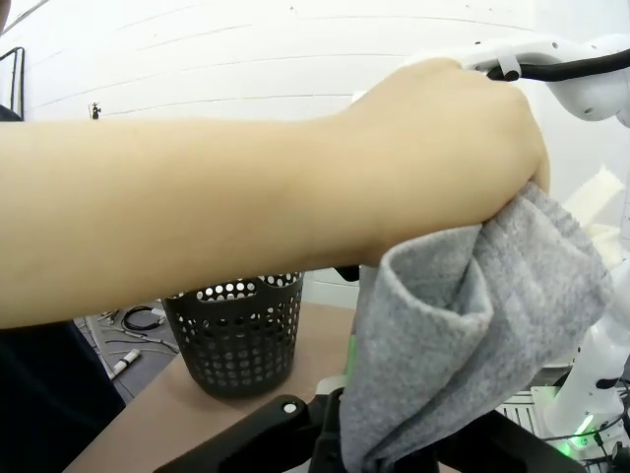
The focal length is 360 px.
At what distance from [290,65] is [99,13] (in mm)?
1547

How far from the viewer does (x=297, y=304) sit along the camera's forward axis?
1.823 ft

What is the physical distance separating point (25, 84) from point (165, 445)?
10.866ft

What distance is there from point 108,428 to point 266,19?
1.911 m

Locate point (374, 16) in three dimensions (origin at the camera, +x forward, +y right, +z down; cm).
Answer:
(153.6, 30.7, -113.6)

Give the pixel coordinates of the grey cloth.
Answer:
(472, 326)

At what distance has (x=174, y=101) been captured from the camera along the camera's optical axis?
1.879m

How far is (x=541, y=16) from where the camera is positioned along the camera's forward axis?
129.1 cm

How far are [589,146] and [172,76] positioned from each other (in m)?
2.329

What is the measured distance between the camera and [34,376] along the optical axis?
35.8cm

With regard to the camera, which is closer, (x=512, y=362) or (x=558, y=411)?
(x=512, y=362)

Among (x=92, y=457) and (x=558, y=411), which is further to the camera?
(x=558, y=411)

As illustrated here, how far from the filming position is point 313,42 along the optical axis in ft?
5.386

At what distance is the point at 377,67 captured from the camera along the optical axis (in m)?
1.615

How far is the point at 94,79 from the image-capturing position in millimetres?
1965

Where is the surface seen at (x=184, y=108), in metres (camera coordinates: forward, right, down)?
(1.877, -0.749, -0.766)

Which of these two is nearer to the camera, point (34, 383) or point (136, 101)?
point (34, 383)

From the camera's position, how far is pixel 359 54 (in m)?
1.614
